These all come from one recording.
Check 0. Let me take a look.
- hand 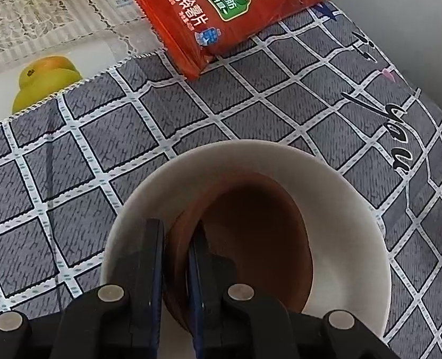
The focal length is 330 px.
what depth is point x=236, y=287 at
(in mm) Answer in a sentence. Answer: In this image, the depth of point x=236, y=287 is roughly 85 millimetres.
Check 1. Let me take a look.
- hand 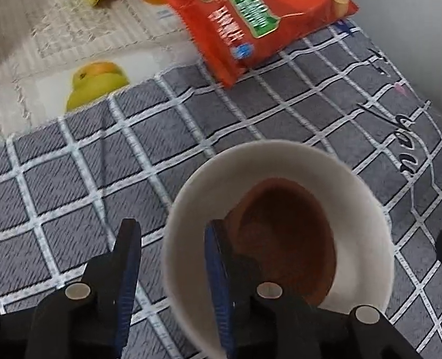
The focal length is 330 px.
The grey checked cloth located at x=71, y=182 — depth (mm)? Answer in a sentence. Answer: The camera is separated from the grey checked cloth located at x=71, y=182 by 193 millimetres.
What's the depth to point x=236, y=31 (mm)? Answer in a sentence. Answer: The range from the camera to point x=236, y=31 is 227 millimetres.
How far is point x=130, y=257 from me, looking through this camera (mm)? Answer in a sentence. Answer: Point x=130, y=257 has a depth from the camera of 95 millimetres.
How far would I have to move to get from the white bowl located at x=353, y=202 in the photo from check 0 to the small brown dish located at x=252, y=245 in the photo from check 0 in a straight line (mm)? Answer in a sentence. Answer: The white bowl located at x=353, y=202 in the photo from check 0 and the small brown dish located at x=252, y=245 in the photo from check 0 sit about 52 millimetres from each other.
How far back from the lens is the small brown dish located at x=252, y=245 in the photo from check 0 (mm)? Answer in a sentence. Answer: The small brown dish located at x=252, y=245 in the photo from check 0 sits 139 millimetres from the camera.
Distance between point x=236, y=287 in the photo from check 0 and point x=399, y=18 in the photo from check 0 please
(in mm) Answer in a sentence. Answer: In the real scene, point x=236, y=287 in the photo from check 0 and point x=399, y=18 in the photo from check 0 are separated by 441 millimetres, point to point.
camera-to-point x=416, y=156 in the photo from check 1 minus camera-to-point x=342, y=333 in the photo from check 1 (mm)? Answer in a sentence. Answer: Behind point x=342, y=333 in the photo from check 1, at a greater camera distance, sits point x=416, y=156 in the photo from check 1, by 176 millimetres.
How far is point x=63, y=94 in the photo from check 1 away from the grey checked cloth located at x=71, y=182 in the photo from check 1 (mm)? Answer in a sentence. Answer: Taking depth into account, point x=63, y=94 in the photo from check 1 and the grey checked cloth located at x=71, y=182 in the photo from check 1 are 72 millimetres apart.
